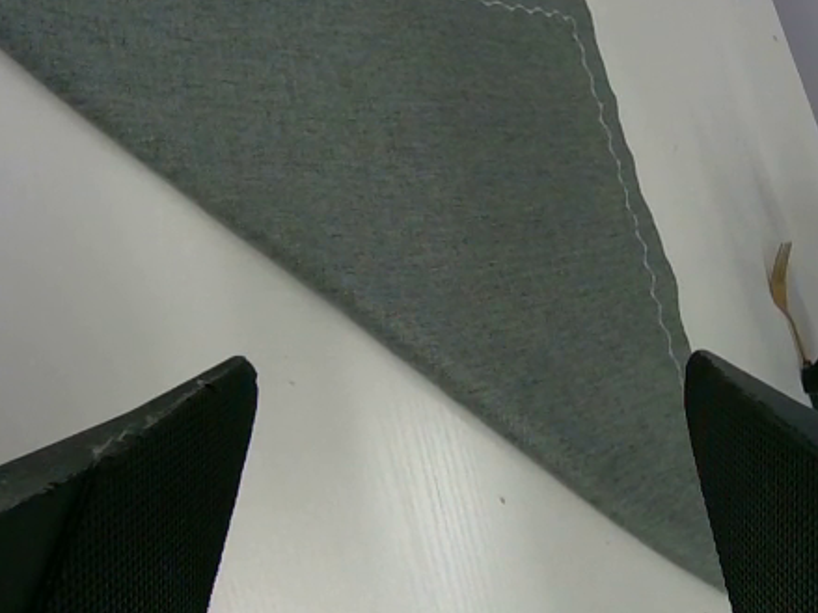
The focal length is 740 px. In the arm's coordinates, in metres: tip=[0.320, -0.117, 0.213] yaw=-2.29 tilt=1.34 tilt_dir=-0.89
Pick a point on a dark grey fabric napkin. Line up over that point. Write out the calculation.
Dark grey fabric napkin: pixel (399, 125)
Where the gripper would land: (180, 483)
Error right in the picture ≈ 0.093 m
Error up in the picture ≈ 0.209 m
Picture right, in the arm's axes = (cos(yaw), sin(yaw)) = (cos(-2.29), sin(-2.29)) = (-0.659, -0.752)
Picture up, in the arm's axes = (-sin(yaw), cos(yaw)) = (0.752, -0.659)
Move = error right * picture right + error up * picture up = 0.093 * (-0.659, -0.752) + 0.209 * (0.752, -0.659) = (0.096, -0.208) m
Target = tip + move = (0.320, -0.117) + (0.096, -0.208) = (0.416, -0.325) m
Length of the move = sqrt(0.096^2 + (-0.208)^2) = 0.229 m
Lined up before moving (within 0.02 m)? 0.229 >= 0.02, so no
